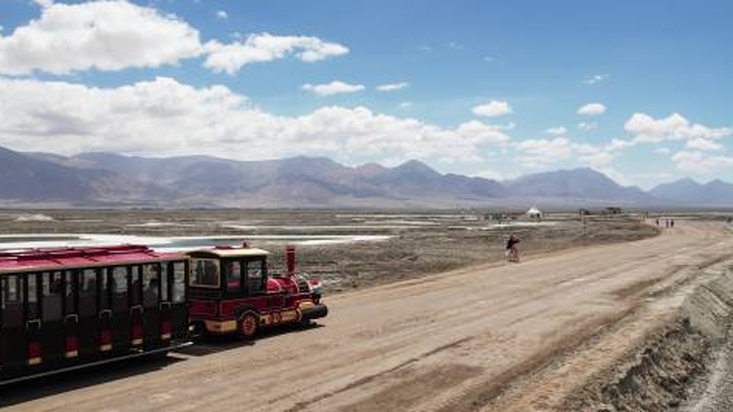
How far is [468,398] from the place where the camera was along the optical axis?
14544mm

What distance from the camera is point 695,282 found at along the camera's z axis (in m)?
36.1

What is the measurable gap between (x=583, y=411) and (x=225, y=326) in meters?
10.6

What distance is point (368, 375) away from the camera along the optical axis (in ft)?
52.7

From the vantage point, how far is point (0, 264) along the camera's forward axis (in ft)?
48.1

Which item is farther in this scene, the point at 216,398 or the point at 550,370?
the point at 550,370

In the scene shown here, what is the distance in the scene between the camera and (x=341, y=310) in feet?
85.2

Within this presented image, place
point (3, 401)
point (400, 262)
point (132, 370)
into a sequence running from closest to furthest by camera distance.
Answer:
point (3, 401), point (132, 370), point (400, 262)

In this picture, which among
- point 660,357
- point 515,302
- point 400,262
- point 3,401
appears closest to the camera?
point 3,401

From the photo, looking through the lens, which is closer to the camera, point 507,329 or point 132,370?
point 132,370

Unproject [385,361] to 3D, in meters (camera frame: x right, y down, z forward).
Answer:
(0.50, 4.10, 17.38)

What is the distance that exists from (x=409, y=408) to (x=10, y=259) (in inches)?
374

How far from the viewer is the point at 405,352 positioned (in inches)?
726

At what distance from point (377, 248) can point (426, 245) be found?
707 cm

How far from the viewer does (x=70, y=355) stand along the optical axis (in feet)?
51.3

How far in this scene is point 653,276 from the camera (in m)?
38.1

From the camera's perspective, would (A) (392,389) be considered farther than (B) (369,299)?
No

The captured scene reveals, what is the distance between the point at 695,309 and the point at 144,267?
2338cm

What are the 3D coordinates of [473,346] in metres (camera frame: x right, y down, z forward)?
(3.17, 4.16, 19.52)

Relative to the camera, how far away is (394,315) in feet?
80.2

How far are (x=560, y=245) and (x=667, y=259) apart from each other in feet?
56.6

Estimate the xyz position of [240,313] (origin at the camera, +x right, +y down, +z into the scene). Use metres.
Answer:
(-3.84, 3.31, 20.41)

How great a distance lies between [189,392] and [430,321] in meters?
10.6
